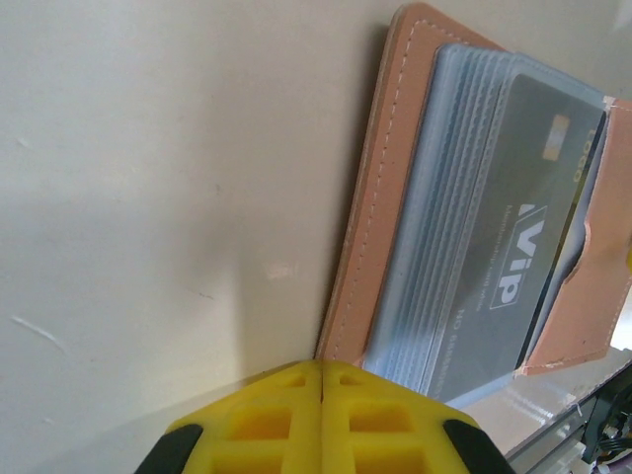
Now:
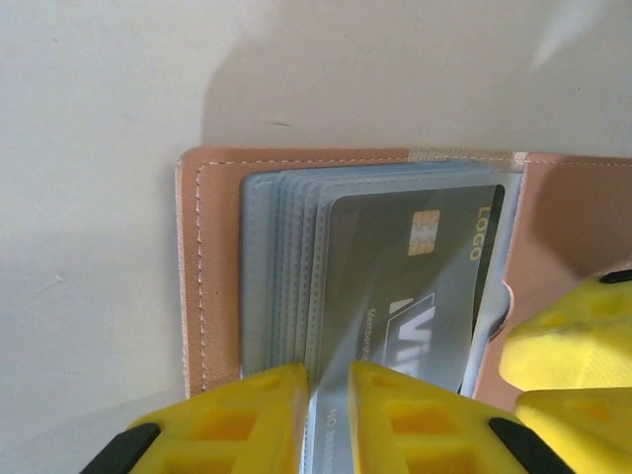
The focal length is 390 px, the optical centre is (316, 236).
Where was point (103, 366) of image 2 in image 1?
[233, 293]
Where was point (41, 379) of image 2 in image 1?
[180, 297]
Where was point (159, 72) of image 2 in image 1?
out of view
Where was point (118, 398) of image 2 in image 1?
[238, 331]
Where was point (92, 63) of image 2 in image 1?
out of view
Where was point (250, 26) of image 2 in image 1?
out of view
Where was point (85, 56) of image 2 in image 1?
out of view
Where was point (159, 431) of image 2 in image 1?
on the gripper
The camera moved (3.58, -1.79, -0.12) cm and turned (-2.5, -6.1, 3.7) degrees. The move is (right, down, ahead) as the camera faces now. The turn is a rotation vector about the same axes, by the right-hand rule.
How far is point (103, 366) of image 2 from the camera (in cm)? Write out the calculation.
Match in image 1: (233, 293)
Lens distortion: small
Without the rotation = (233, 293) rotated by (2.5, 6.1, -3.7) degrees = (279, 279)
Shift in x = 279 - 103 = 176 px
Pixels from centre = 279 - 316 = -37 px
Depth = (focal length × move right - pixels from centre × move ahead) / shift = (390 × 3.58 - (-37) × (-0.12)) / 176 = (1396.2 - 4.44) / 176 = 1391.76 / 176 = 7.9 cm
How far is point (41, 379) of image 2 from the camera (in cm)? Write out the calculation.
Match in image 1: (180, 297)
Lens distortion: small
Without the rotation = (180, 297) rotated by (2.5, 6.1, -3.7) degrees = (229, 285)
Shift in x = 229 - 41 = 188 px
Pixels from centre = 229 - 316 = -87 px
Depth = (focal length × move right - pixels from centre × move ahead) / shift = (390 × 3.58 - (-87) × (-0.12)) / 188 = (1396.2 - 10.44) / 188 = 1385.76 / 188 = 7.4 cm
